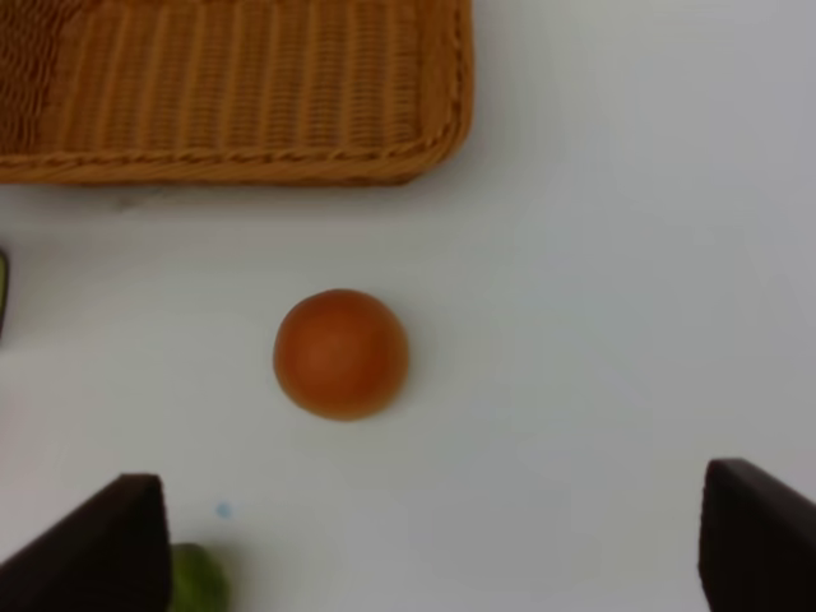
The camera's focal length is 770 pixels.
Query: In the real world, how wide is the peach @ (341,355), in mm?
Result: 66 millimeters
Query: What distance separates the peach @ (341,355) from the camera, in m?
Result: 0.357 meters
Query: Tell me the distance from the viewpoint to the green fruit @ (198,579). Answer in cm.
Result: 34.4 centimeters
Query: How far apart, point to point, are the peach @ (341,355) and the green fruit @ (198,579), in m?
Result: 0.117 meters
